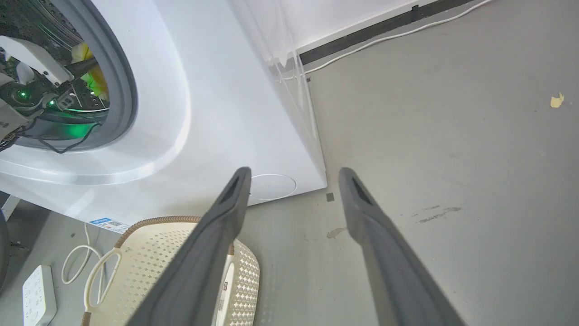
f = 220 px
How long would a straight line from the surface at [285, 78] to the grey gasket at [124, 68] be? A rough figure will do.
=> around 8 inches
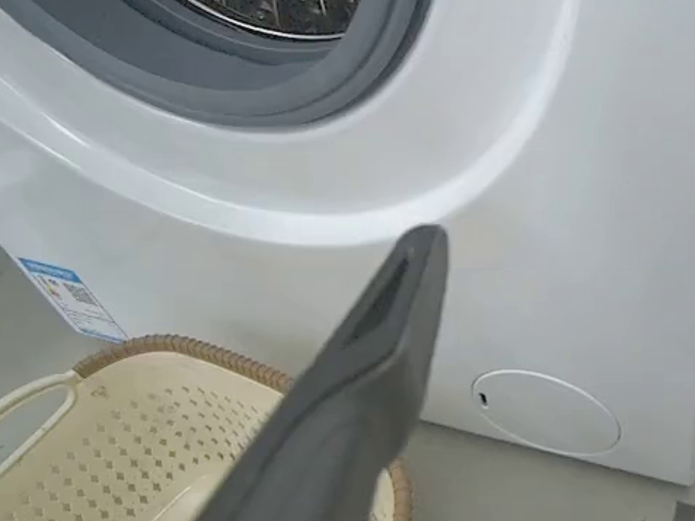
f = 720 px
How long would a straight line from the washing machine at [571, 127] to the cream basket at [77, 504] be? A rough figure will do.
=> around 20 inches
